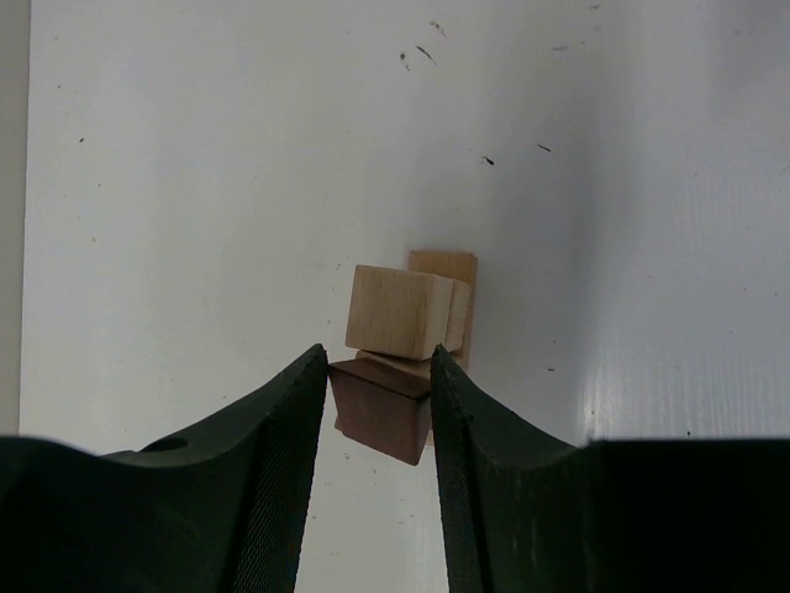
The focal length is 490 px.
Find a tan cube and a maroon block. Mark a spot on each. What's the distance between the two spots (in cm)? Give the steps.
Tan cube: at (399, 315), depth: about 16.8 cm
Maroon block: at (383, 402), depth: about 14.9 cm
Gap in the image plane: about 2.6 cm
Depth gap = 16.8 - 14.9 = 1.9 cm
Total distance = sqrt(gap in the image plane^2 + depth gap^2) = sqrt(2.6^2 + 1.9^2) = 3.2 cm
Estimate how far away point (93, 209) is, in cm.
31.7
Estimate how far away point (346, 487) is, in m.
0.25
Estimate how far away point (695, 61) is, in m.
0.21
